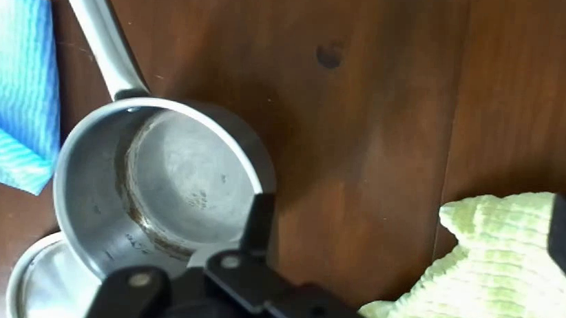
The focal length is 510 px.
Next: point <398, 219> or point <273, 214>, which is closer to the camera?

point <273, 214>

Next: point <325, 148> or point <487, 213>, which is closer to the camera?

point <487, 213>

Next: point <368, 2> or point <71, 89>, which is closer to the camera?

point <368, 2>

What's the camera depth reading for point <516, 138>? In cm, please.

around 35.9 centimetres

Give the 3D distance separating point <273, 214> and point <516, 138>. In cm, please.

around 27.8 centimetres

